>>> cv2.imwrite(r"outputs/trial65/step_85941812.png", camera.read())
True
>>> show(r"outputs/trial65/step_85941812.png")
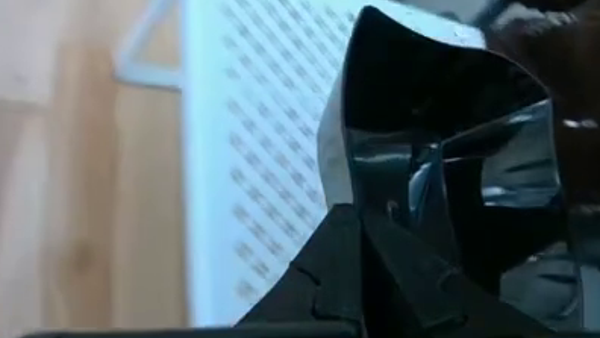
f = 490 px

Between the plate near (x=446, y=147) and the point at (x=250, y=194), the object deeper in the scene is the point at (x=250, y=194).
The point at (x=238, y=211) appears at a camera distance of 0.21 m.
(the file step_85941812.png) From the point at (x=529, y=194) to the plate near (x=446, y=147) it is 0.03 m.
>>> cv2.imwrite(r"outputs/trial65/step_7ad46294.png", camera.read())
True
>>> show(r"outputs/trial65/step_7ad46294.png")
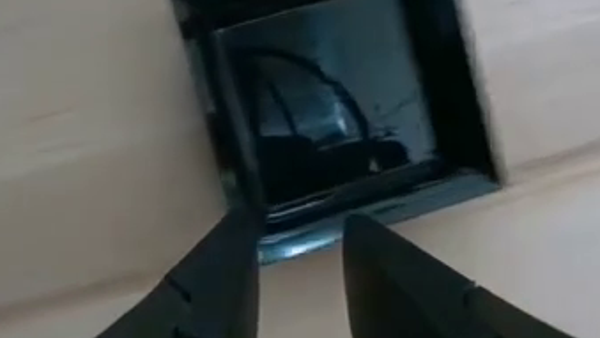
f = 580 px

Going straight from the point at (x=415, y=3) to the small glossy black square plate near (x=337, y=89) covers 0.03 m.
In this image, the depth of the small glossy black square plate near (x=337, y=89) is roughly 0.14 m.
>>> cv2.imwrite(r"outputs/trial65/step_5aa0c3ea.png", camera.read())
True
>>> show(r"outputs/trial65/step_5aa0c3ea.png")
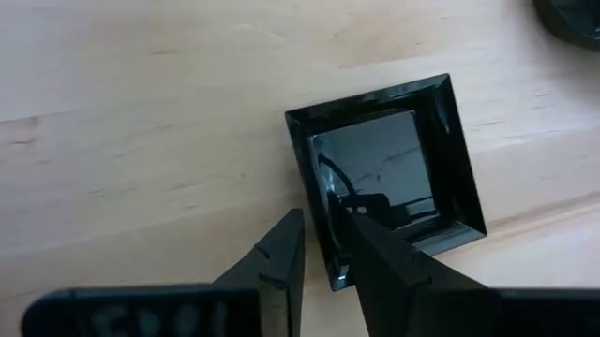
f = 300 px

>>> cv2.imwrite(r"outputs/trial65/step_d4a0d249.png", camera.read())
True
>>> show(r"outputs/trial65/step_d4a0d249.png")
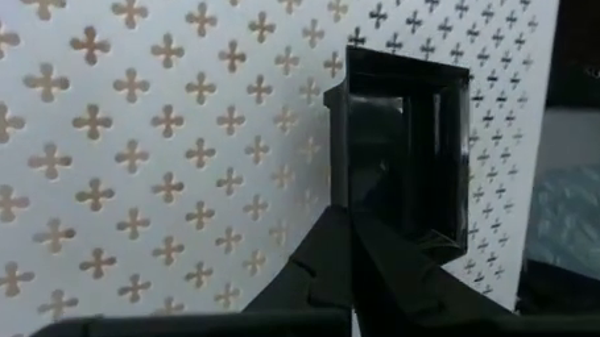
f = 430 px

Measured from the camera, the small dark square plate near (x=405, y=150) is 0.14 m away.
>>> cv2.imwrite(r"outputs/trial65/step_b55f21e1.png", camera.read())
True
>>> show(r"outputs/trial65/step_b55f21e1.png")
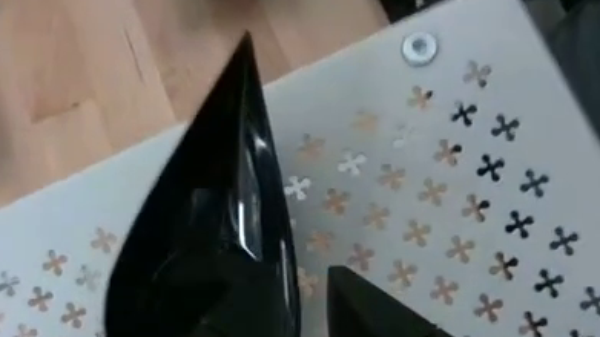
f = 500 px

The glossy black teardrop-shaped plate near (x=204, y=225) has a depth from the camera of 0.12 m.
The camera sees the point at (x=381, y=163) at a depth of 0.13 m.
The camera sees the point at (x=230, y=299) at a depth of 0.08 m.
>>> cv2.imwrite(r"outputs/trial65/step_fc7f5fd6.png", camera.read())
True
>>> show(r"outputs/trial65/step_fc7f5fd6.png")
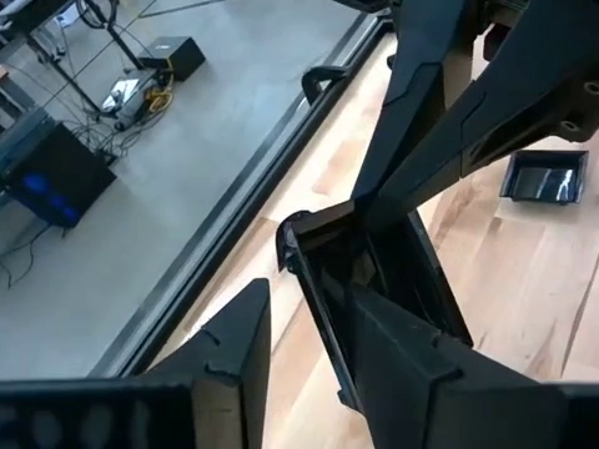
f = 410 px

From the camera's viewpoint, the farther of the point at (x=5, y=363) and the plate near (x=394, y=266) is the point at (x=5, y=363).
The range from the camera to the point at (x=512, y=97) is 0.11 m.
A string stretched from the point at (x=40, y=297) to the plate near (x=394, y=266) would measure 2.53 m.
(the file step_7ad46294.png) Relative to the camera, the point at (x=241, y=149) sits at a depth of 0.14 m.
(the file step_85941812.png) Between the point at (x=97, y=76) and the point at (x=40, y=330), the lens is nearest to the point at (x=40, y=330).
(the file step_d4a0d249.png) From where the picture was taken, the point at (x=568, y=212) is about 1.96 m away.
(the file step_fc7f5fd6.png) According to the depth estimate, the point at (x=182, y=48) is 2.99 m from the camera.
